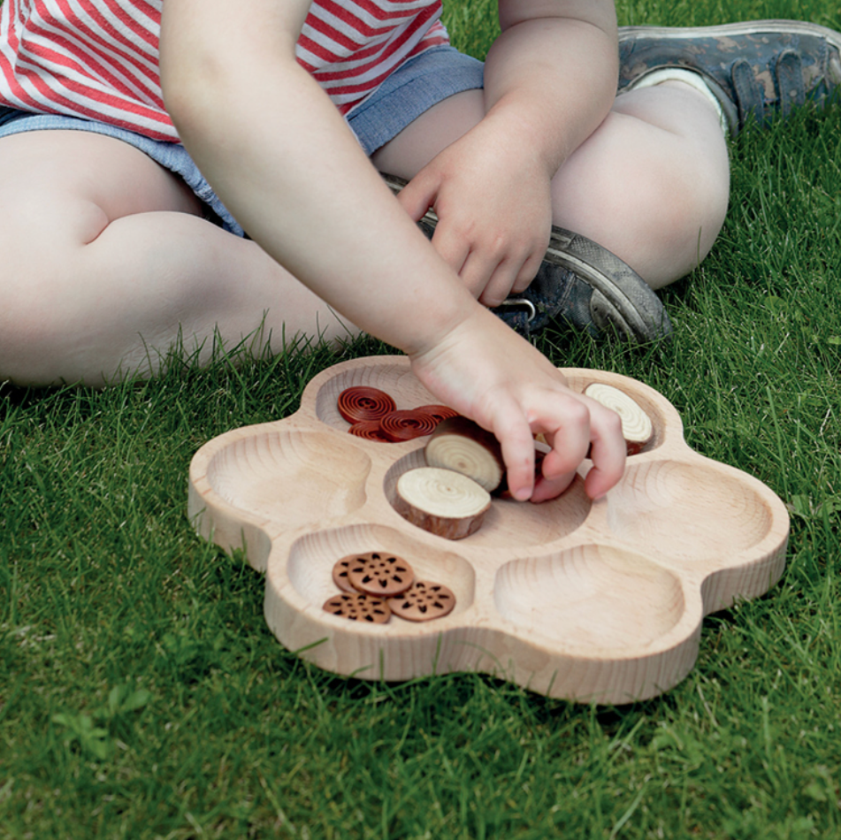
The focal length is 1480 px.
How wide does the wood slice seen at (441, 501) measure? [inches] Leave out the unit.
1.8
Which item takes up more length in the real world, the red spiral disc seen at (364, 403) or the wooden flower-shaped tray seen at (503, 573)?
wooden flower-shaped tray
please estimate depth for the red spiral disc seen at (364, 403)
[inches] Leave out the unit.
32.6
